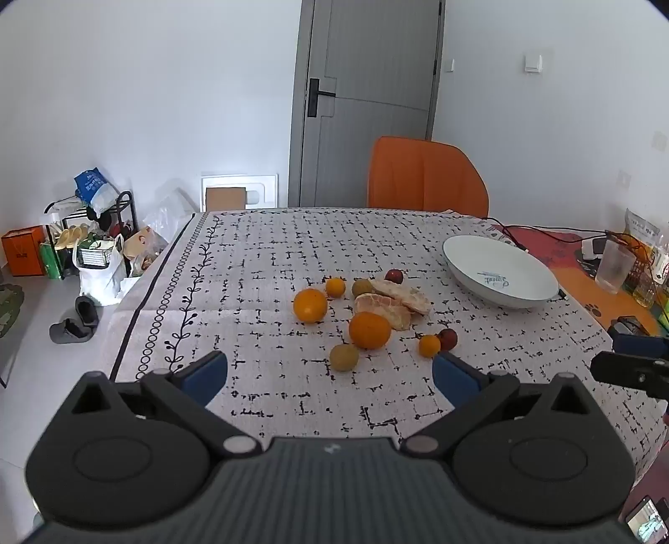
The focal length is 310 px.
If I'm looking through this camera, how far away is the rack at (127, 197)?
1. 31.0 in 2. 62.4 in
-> 2. 62.4 in
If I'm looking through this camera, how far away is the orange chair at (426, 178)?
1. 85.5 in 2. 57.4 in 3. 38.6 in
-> 3. 38.6 in
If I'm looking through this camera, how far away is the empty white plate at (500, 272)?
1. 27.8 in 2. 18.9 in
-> 2. 18.9 in
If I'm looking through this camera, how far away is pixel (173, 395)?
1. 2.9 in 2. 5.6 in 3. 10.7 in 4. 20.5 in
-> 1. 2.9 in
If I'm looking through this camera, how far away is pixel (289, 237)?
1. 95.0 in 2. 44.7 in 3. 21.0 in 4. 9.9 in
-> 3. 21.0 in
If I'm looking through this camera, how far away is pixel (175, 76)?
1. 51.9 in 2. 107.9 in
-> 1. 51.9 in
